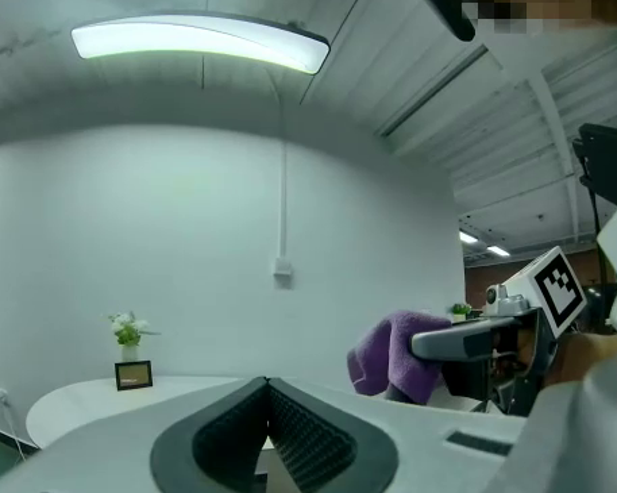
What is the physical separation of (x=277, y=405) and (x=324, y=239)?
3.787 feet

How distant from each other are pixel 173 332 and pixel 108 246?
54.9cm

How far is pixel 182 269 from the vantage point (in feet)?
2.772

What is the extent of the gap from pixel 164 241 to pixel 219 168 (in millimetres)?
504

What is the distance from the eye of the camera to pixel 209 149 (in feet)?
3.440

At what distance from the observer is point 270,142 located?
1.229m

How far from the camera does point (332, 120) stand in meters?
1.529

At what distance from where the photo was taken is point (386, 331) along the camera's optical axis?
8.01 inches

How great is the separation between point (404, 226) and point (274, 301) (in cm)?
116.5

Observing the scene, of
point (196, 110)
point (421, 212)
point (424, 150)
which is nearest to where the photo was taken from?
point (196, 110)

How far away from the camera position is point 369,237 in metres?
1.387

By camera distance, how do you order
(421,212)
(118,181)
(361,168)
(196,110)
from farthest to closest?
(421,212) > (361,168) > (196,110) > (118,181)

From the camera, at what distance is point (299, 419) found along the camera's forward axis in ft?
0.225

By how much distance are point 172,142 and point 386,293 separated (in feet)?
5.356

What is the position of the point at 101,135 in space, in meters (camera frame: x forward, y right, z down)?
(0.779, -1.153, -0.738)

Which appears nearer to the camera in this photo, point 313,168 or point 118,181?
point 118,181

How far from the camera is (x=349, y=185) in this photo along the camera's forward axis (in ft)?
4.635

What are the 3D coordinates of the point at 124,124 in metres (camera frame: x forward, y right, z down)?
(0.855, -1.035, -0.802)

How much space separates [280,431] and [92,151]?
1.518 m

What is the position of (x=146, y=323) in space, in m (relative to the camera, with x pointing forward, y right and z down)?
(0.613, -0.646, 0.297)

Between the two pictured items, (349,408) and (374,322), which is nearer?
(349,408)

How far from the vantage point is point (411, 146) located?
5.357 ft
